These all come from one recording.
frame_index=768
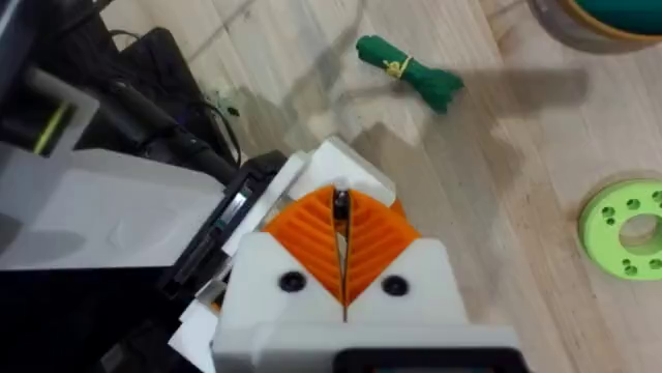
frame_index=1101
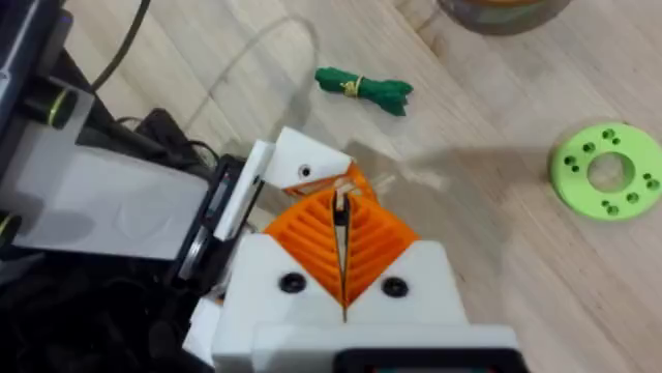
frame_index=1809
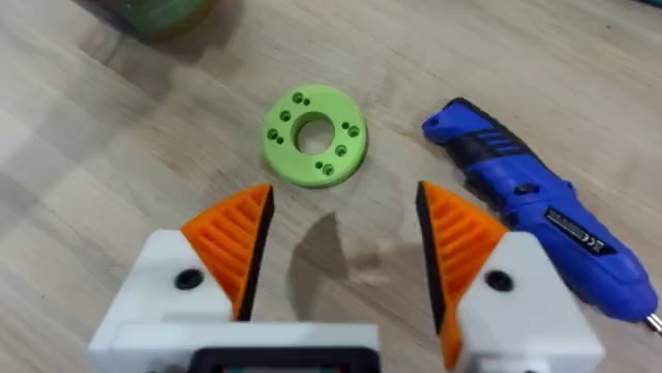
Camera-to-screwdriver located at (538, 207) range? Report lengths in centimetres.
27.0
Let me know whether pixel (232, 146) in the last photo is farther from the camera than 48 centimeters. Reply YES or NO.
NO
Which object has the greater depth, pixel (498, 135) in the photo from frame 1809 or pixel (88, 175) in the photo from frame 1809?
pixel (88, 175) in the photo from frame 1809
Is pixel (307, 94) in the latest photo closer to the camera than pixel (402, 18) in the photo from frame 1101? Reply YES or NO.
YES
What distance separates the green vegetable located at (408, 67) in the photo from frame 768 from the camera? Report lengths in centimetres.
33.7
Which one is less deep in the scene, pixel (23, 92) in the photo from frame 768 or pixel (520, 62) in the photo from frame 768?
pixel (23, 92) in the photo from frame 768
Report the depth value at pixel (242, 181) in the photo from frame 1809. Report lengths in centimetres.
33.8
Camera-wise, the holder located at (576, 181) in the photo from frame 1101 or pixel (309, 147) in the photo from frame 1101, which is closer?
pixel (309, 147) in the photo from frame 1101
